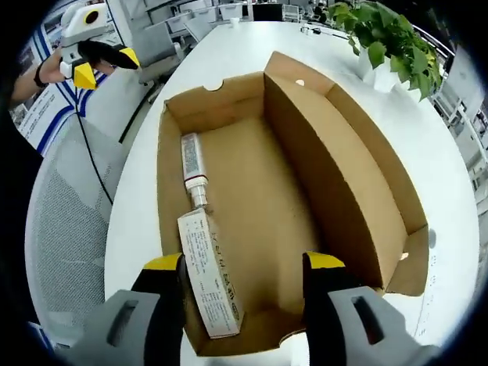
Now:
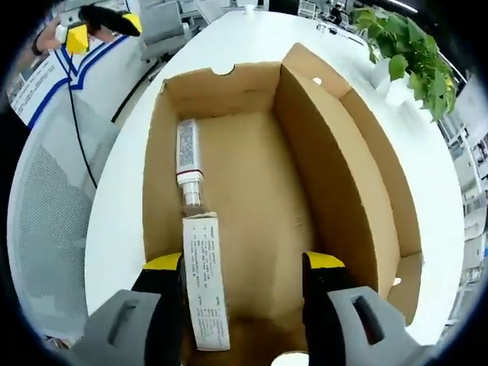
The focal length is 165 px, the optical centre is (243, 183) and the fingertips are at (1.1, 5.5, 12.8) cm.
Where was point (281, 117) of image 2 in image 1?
[272, 122]
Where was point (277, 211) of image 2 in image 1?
[277, 208]
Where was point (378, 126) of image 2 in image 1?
[365, 115]
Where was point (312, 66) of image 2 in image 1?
[293, 70]
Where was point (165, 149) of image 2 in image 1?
[173, 161]
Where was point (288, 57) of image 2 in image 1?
[269, 66]
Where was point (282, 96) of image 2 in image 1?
[270, 102]
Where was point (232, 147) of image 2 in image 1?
[231, 153]
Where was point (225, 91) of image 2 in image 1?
[219, 105]
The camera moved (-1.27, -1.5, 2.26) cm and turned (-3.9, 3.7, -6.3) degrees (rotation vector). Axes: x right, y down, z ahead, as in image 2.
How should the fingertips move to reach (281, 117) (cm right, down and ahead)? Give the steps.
Match in image 1: (272, 122)
Lens distortion: small
Corrected for the turn = (272, 122) rotated by (3.9, -3.7, 6.3) degrees = (269, 113)
Parallax in x = 269 - 281 = -12 px
Pixels from centre = 269 - 243 = 26 px
Depth = (focal length × move right - pixels from centre × move ahead) / parallax = (165 × (-1.27) - 26 × 2.26) / (-12) = (-209.55 - 58.76) / (-12) = -268.31 / (-12) = 22.4 cm
Right of the camera ≈ 5.6 cm
Down from the camera ≈ -9.6 cm
From the fingertips = (right, down, depth) - fingertips = (5.6, -9.6, 22.4) - (1.1, 5.5, 12.8) = (4.5, -15.1, 9.6) cm
Would the fingertips close on that exact spot? no
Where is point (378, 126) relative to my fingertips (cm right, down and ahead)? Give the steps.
Match in image 1: (365, 115)
Lens distortion: too large to triangulate
Depth ≈ 18.0 cm
Right of the camera ≈ 21.1 cm
Down from the camera ≈ -8.8 cm
From the fingertips = (right, down, depth) - fingertips = (21.1, -8.8, 18.0) - (1.1, 5.5, 12.8) = (20.0, -14.3, 5.2) cm
Would the fingertips close on that exact spot? no
